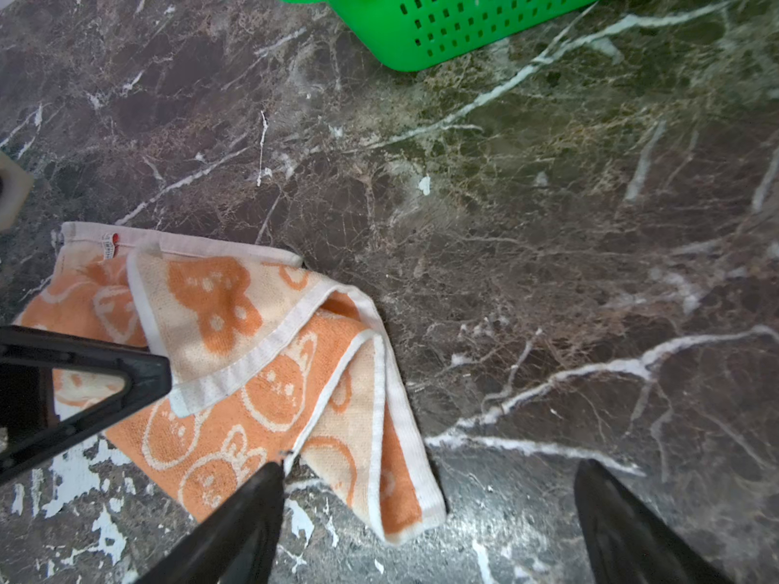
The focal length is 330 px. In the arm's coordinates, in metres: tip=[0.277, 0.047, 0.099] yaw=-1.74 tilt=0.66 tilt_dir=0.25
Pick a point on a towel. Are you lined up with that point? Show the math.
Towel: pixel (273, 339)
Where the gripper would land if it went straight down: (474, 411)
Gap right in the image ~ -0.114 m
Gap up in the image ~ 0.037 m
Image right, in the arm's axes = (cos(yaw), sin(yaw)) = (cos(-1.74), sin(-1.74)) = (-0.168, -0.986)
Image up, in the arm's axes = (-sin(yaw), cos(yaw)) = (0.986, -0.168)
Move = gap right * image right + gap up * image up = -0.114 * (-0.168, -0.986) + 0.037 * (0.986, -0.168) = (0.056, 0.106) m
New position = tip + move = (0.277, 0.047) + (0.056, 0.106) = (0.333, 0.153) m
Distance to move = sqrt(0.056**2 + 0.106**2) = 0.120 m
Lined up (within 0.02 m)? 0.120 >= 0.02, so no
